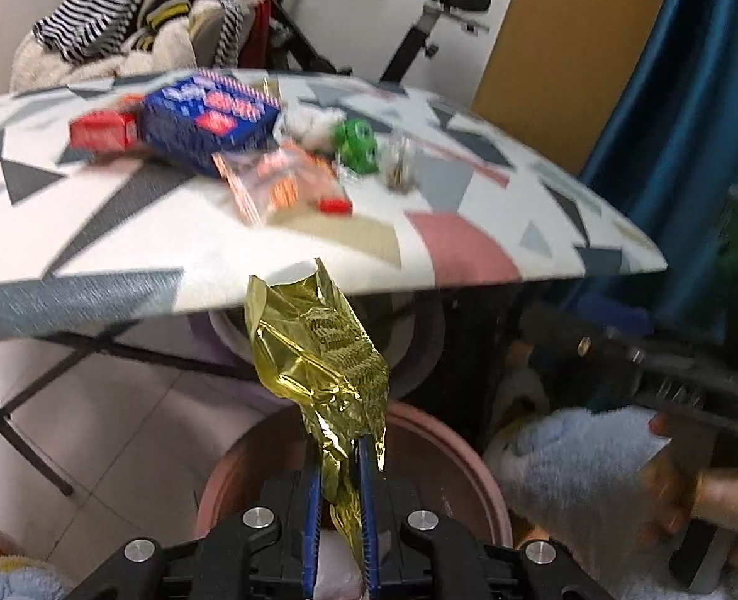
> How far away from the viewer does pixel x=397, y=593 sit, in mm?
58
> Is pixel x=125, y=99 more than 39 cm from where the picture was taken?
No
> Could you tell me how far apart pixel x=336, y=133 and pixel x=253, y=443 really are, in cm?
26.1
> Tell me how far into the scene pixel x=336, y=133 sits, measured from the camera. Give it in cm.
29.9
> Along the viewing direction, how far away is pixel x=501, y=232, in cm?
31.1
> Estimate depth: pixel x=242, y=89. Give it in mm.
267
